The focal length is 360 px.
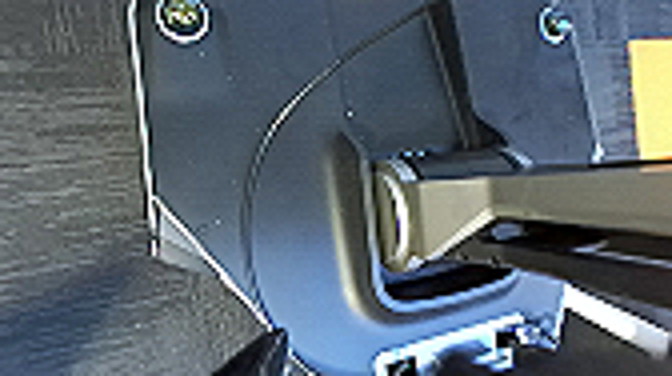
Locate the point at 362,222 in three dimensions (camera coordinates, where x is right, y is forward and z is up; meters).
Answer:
(0.034, 0.401, -0.027)

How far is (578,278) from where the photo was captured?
22.5 cm

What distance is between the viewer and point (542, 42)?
55.7cm

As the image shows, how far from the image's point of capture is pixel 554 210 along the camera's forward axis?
0.23 meters

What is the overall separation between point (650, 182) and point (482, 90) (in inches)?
14.44

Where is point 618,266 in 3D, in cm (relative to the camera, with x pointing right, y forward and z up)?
(16.7, 20.7, -4.0)

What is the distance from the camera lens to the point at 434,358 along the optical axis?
0.44 m

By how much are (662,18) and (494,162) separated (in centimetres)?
115.4

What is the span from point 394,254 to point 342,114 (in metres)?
0.18

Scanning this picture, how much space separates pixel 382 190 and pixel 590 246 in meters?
0.19

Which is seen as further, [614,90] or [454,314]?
[614,90]

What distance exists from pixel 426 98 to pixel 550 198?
12.53 inches

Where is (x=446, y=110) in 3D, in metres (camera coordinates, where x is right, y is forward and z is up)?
(0.167, 0.521, 0.128)

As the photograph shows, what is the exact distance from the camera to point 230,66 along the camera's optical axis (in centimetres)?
40.4

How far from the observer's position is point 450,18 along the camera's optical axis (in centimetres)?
51.9

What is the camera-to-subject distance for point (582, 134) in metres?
0.56

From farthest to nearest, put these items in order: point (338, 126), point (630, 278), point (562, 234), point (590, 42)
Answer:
point (590, 42) > point (338, 126) > point (562, 234) > point (630, 278)

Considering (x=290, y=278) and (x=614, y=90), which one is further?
(x=614, y=90)

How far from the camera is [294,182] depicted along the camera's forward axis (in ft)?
1.34

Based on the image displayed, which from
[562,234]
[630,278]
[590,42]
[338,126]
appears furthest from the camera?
[590,42]

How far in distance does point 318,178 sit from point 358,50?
20.7 centimetres

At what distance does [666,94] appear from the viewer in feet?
3.50
